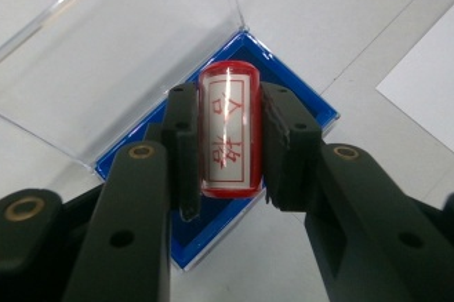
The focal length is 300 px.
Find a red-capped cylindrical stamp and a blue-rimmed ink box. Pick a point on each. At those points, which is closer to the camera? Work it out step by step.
Red-capped cylindrical stamp: at (229, 116), depth ≈ 10.2 cm
Blue-rimmed ink box: at (77, 79), depth ≈ 21.1 cm
Compare the depths: 10.2 < 21.1
Closer: red-capped cylindrical stamp
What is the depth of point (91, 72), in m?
0.21
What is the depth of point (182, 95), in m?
0.10
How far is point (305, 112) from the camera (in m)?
0.09
